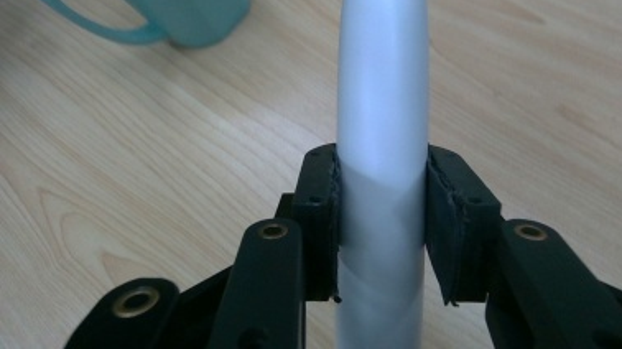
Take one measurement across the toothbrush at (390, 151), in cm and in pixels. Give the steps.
True size: about 2.3 cm
Opposite edges: (338, 151), (427, 151)
Apparent size = 427 - 338 = 89 px
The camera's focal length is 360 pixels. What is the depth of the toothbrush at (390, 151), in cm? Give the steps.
Depth = focal length * true size / apparent size = 360 * 2.3 / 89 = 9.3 cm
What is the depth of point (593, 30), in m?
0.23
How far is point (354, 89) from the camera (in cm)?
8.9
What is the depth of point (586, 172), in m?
0.19
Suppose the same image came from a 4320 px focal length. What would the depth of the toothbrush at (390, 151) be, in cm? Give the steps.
Depth = focal length * true size / apparent size = 4320 * 2.3 / 89 = 111.6 cm
